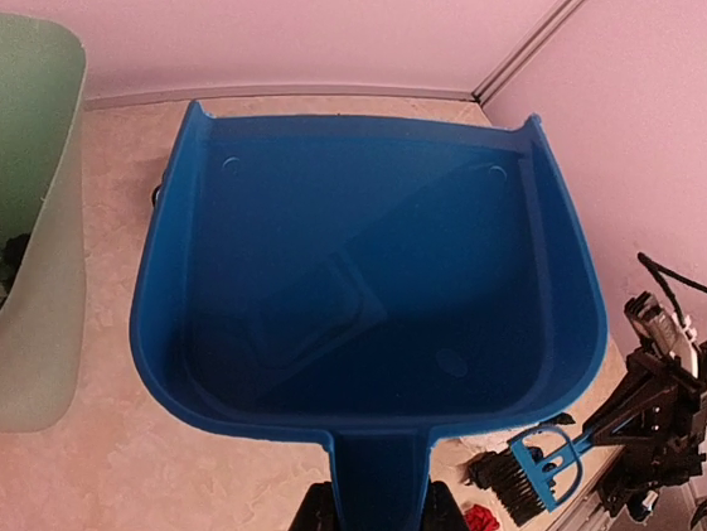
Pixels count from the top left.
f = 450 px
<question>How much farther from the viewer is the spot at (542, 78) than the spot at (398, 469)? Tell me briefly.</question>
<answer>About 72.5 cm.</answer>
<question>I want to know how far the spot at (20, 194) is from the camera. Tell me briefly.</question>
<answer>It's 29.8 cm away.</answer>
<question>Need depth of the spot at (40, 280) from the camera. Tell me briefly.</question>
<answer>Roughly 16.0 cm from the viewpoint.</answer>
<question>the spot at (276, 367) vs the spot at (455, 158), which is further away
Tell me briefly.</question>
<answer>That would be the spot at (455, 158).</answer>
